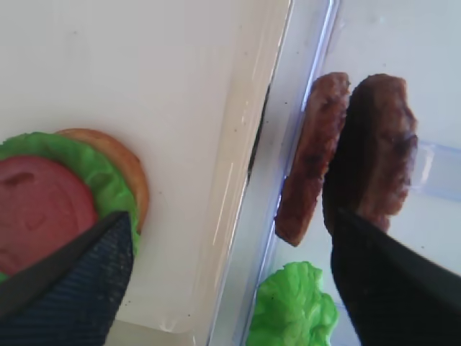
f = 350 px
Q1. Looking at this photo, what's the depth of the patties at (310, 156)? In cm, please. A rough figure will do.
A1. approximately 14 centimeters

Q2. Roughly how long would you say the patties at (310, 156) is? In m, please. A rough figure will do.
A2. approximately 0.08 meters

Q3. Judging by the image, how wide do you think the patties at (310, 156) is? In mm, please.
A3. approximately 15 millimeters

